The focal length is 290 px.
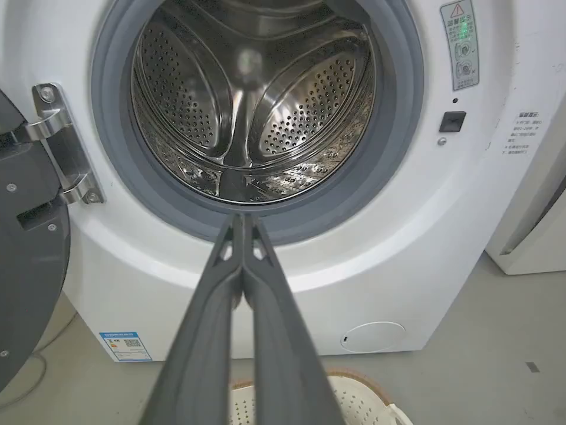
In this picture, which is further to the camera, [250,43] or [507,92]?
[250,43]

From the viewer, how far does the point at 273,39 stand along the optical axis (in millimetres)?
571

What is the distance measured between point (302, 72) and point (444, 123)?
384mm

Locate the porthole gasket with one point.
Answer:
(112, 117)

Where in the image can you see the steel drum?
[251, 106]

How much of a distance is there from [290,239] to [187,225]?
0.468 feet

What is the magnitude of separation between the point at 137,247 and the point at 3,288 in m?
0.154

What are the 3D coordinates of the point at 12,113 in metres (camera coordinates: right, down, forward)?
(-0.240, -0.089, 0.223)

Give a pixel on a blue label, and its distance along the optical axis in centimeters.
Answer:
(125, 346), 51.2 centimeters

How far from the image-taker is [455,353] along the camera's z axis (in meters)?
0.626

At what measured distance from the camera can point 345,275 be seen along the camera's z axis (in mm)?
433

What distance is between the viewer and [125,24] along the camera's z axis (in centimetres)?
23.1

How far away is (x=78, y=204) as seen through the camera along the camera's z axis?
0.328m

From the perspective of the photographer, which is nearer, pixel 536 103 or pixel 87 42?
pixel 87 42

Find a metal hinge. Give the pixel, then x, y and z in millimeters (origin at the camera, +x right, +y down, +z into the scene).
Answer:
[59, 148], at (-244, -70, 285)

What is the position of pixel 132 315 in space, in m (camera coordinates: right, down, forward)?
(-0.247, 0.170, 0.451)

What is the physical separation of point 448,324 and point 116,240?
0.694 meters

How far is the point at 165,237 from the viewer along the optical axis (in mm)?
386

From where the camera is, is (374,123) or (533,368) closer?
(374,123)

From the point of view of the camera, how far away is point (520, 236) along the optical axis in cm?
74.5

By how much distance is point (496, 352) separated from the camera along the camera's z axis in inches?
24.92
